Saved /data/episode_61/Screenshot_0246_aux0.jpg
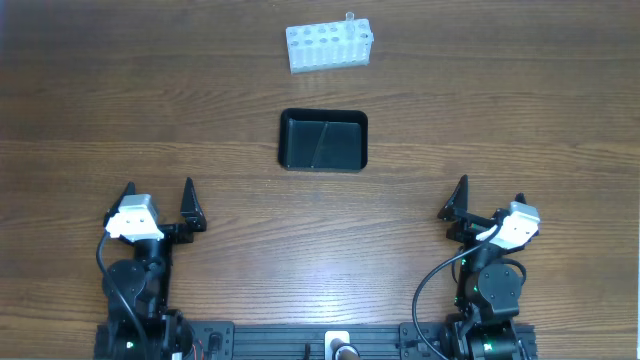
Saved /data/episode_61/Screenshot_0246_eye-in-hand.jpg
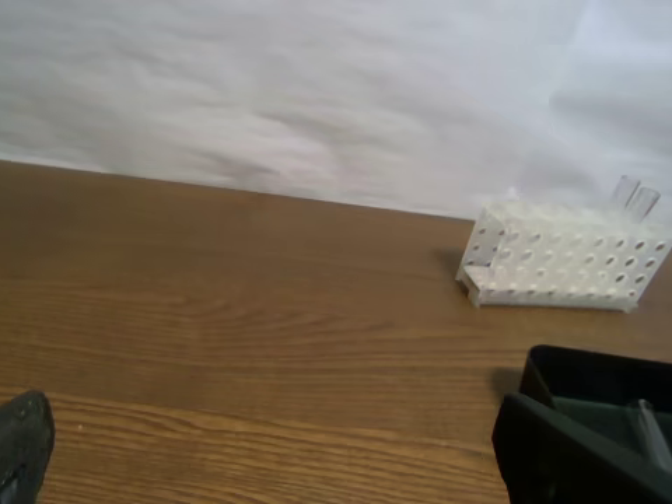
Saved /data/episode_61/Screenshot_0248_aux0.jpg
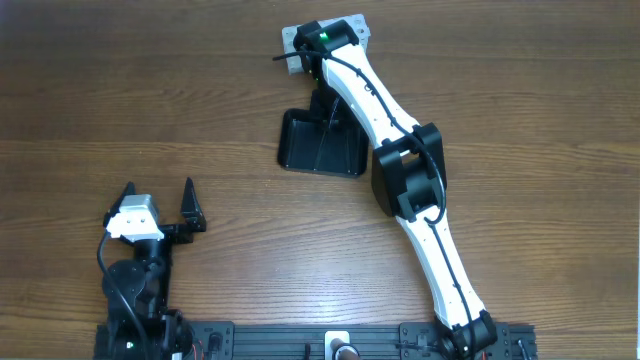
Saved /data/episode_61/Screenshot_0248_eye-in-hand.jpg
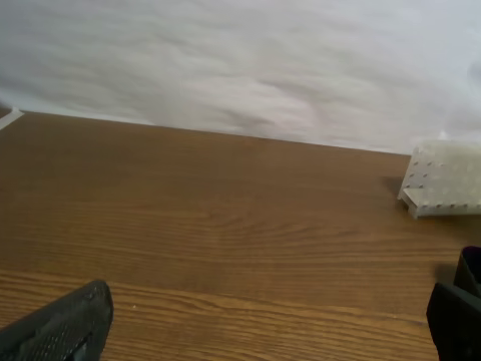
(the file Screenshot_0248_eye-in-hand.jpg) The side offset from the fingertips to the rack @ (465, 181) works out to 248 mm right.
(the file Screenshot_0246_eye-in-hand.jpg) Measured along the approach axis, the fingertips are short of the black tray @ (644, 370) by 205 mm.
